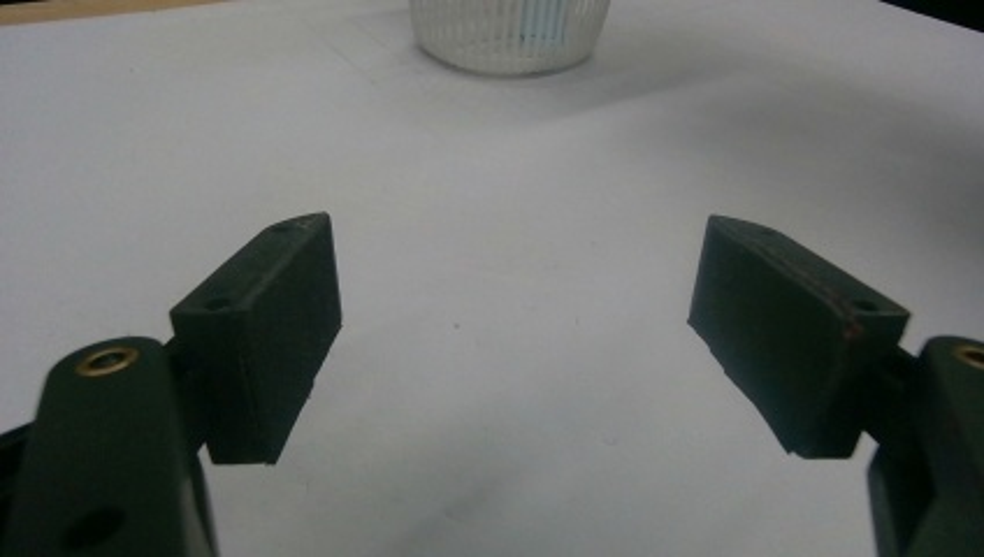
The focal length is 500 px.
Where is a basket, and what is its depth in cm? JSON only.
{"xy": [511, 35], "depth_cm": 28.2}
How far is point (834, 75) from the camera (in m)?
0.361
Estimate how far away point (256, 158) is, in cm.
22.6
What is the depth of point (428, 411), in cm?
14.9
